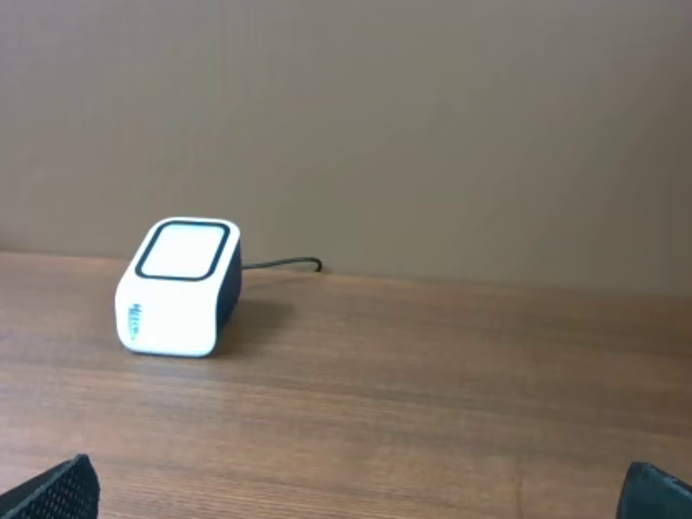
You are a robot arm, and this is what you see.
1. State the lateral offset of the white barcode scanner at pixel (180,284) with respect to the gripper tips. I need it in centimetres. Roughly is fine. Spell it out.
fifteen centimetres to the left
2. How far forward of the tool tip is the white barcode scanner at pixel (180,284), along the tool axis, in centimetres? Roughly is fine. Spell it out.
thirty-four centimetres
